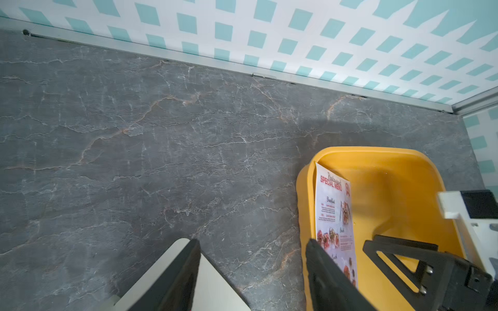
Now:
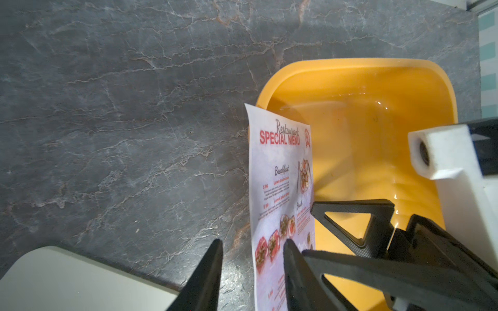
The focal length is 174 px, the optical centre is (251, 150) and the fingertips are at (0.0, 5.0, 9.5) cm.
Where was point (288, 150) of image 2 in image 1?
[334, 190]
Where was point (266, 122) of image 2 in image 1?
[323, 172]
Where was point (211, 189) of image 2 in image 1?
[269, 219]
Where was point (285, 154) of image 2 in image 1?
[333, 192]
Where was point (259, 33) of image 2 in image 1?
[303, 125]
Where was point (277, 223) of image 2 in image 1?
[327, 229]
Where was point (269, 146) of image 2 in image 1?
[324, 184]
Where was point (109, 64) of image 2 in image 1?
[223, 138]
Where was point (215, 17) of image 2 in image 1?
[279, 116]
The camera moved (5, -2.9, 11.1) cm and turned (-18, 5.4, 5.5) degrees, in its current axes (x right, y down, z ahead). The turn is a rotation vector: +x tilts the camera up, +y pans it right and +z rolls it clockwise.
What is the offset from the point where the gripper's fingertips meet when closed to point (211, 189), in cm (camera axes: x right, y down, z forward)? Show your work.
Match in image 1: (269, 219)
Lens distortion: small
Without the rotation = (269, 219) rotated by (18, -5.4, -5.5) degrees = (255, 160)
Shift in x = 255 - 211 = 44 px
Pixels from centre = 255 - 251 = 4 px
Depth = (focal length * move right - pixels from centre * move ahead) / shift = (174 * 5 - 4 * 11.1) / 44 = (870 - 44.4) / 44 = 825.6 / 44 = 18.8 cm
Right of the camera ≈ -4.2 cm
Down from the camera ≈ 3.9 cm
Offset = (right, down, depth) - fingertips = (-4.2, 3.9, 18.8) - (0.0, 5.0, 9.5) = (-4.2, -1.1, 9.3) cm
Is that point where the fingertips would close? no
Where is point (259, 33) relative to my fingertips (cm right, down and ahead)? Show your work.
Match in image 1: (303, 125)
Lens distortion: small, but non-square pixels can throw off triangulation
Estimated depth ≈ 20.2 cm
Right of the camera ≈ 1.0 cm
Down from the camera ≈ -12.7 cm
Offset = (right, down, depth) - fingertips = (1.0, -12.7, 20.2) - (0.0, 5.0, 9.5) = (1.0, -17.7, 10.7) cm
Is that point where the fingertips would close? no
